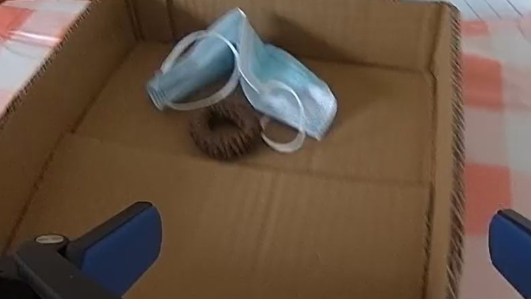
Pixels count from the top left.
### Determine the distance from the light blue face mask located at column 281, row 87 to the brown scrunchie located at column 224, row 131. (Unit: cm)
approximately 4.8 cm

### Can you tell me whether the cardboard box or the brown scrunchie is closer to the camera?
the cardboard box

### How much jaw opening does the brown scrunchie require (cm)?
approximately 4.2 cm

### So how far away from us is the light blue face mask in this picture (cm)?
approximately 33.7 cm

